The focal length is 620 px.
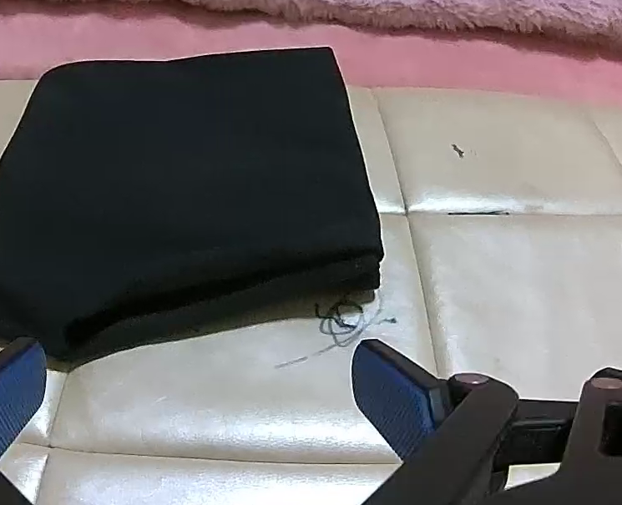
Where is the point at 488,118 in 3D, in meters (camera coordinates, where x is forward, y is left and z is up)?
(0.487, -0.148, 0.105)

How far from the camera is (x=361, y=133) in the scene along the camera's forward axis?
1.506ft

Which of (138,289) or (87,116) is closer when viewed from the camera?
(138,289)

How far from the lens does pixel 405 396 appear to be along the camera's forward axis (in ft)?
0.381

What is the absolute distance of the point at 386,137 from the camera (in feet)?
1.504

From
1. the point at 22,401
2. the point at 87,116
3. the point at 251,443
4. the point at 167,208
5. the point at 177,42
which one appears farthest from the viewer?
the point at 177,42

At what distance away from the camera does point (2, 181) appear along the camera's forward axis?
0.347 m

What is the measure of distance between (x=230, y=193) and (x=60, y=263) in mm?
105

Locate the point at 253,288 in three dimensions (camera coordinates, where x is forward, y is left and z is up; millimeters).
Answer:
(325, 30, -19)

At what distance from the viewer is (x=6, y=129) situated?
42.9 centimetres

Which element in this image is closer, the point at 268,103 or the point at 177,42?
the point at 268,103

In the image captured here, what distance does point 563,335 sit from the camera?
1.143ft

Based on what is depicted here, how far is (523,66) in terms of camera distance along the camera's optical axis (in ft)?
1.780

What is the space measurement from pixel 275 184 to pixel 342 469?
16.8cm

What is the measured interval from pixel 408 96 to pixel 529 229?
16.2 cm

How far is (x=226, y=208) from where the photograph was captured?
0.345 meters

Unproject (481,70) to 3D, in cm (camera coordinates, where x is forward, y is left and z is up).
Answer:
(53.4, -15.9, 16.0)

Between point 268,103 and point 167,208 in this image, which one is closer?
point 167,208

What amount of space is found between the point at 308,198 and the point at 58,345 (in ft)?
0.532

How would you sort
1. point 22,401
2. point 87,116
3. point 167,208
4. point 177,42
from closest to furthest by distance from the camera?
point 22,401 < point 167,208 < point 87,116 < point 177,42

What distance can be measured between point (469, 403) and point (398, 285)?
26.8 centimetres

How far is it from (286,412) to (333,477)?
4.1 centimetres

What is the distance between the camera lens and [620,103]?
54.5 centimetres
